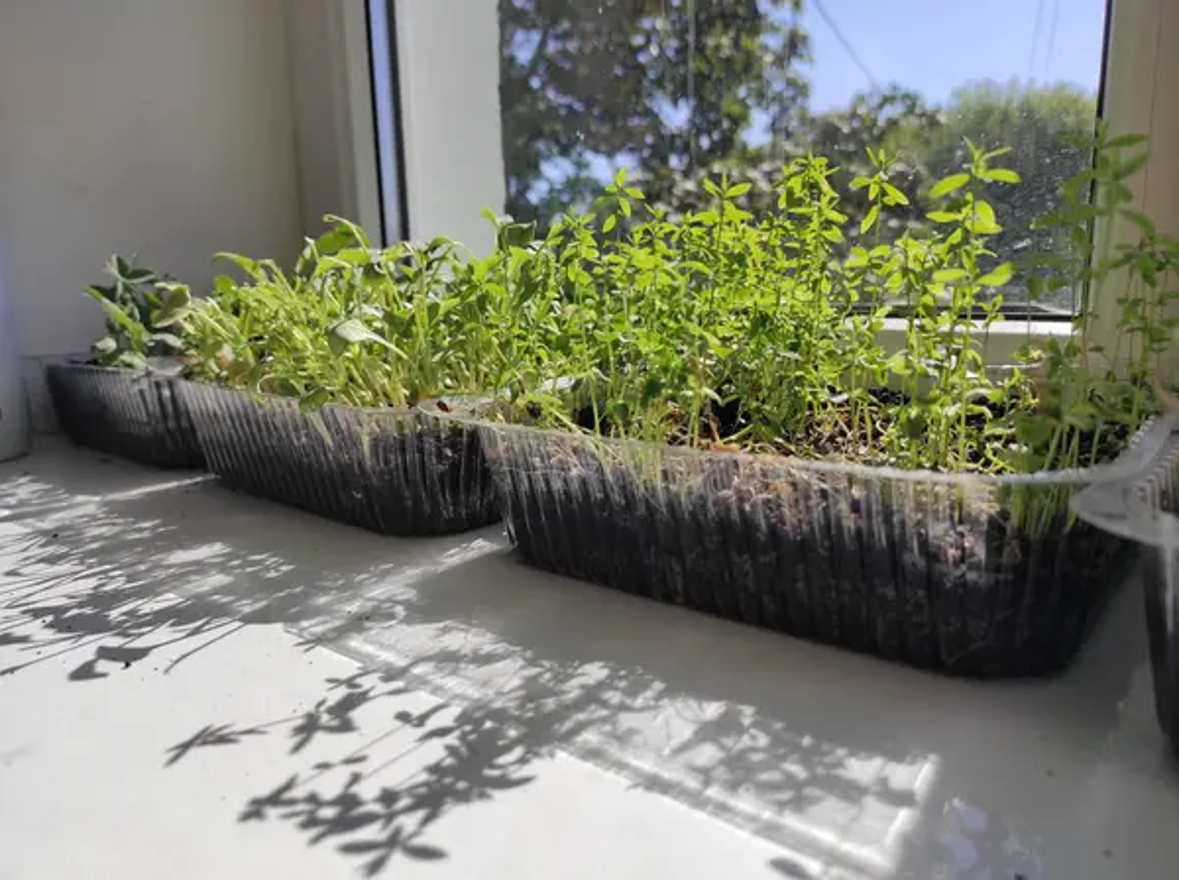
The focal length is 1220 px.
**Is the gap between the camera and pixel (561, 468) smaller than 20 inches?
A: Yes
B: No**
A: Yes

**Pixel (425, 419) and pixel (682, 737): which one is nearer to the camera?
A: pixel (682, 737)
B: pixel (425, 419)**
A: pixel (682, 737)

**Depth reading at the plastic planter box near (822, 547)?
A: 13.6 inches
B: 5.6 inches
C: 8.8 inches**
A: 13.6 inches

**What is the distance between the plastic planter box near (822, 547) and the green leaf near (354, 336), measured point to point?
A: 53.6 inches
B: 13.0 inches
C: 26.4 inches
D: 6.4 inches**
D: 6.4 inches

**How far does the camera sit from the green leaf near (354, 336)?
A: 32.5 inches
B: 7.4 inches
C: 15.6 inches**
C: 15.6 inches

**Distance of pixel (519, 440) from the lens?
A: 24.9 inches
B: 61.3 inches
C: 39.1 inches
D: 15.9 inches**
D: 15.9 inches

